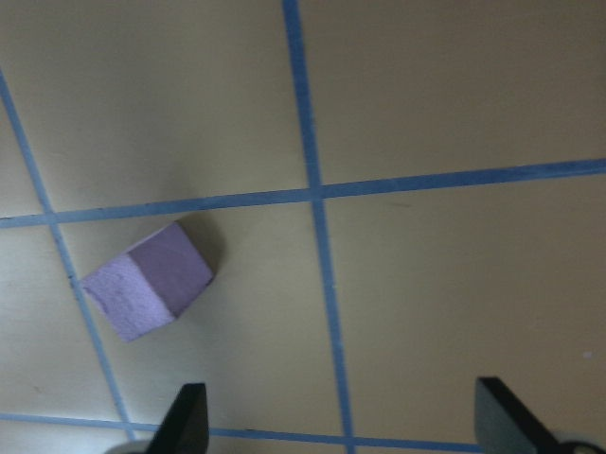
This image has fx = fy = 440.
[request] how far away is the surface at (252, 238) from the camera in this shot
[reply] It's roughly 34.0cm from the lens.
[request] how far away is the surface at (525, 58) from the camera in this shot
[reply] It's roughly 25.4cm from the lens.
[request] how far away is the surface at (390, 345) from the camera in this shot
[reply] It's roughly 35.0cm from the lens.
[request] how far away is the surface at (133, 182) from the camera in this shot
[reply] It's roughly 34.4cm from the lens.
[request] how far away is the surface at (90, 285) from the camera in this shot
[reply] It's roughly 30.7cm from the lens.
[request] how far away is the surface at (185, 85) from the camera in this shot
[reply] It's roughly 30.5cm from the lens.
